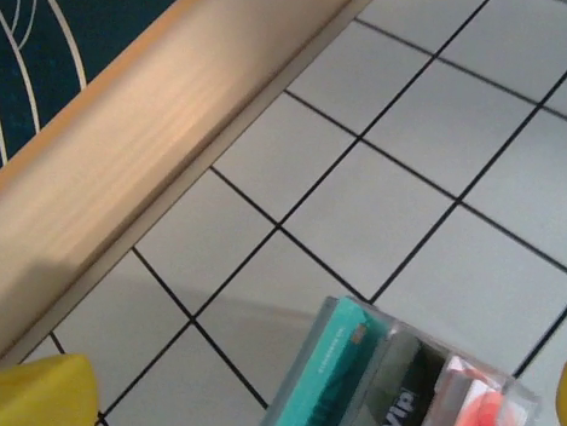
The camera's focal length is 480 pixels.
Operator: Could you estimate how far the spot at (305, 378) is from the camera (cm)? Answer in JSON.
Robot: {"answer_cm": 25.2}
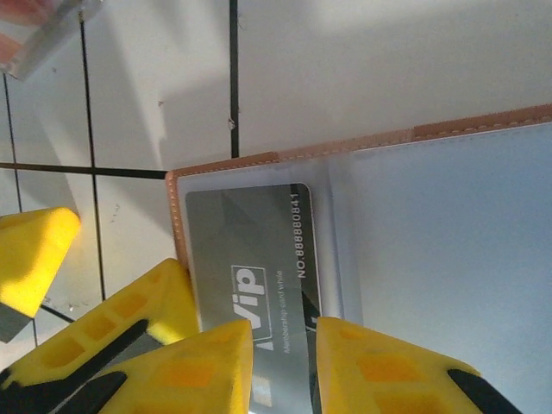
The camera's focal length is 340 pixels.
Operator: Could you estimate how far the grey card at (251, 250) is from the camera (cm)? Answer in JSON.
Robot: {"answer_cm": 12.0}
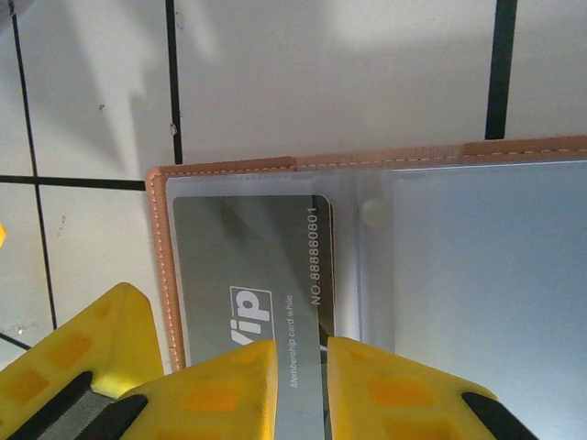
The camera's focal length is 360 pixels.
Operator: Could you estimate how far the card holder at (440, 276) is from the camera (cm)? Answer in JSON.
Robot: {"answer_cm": 8.6}
